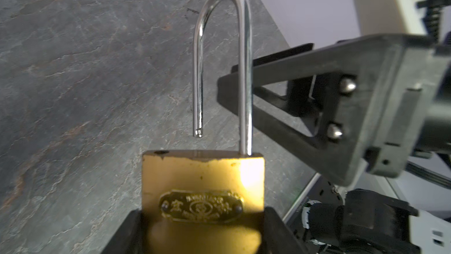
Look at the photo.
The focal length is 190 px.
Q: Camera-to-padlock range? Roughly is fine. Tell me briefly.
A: Roughly 8 centimeters from the viewpoint.
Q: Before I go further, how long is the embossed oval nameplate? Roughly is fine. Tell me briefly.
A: I make the embossed oval nameplate about 4 centimeters.
